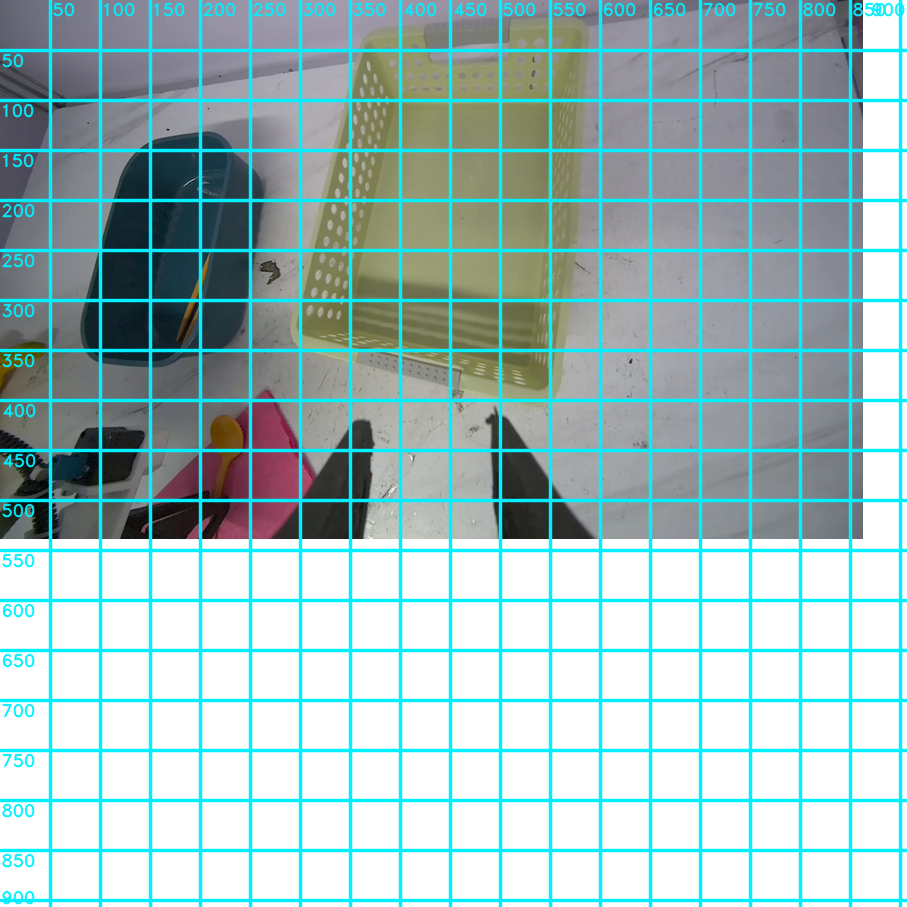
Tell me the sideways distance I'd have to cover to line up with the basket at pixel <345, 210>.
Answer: Left 3.0 in
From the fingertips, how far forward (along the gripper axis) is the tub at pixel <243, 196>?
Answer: 11.3 in
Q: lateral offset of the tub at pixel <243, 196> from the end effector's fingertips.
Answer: Left 8.2 in
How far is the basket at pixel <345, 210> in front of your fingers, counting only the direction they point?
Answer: 9.0 in
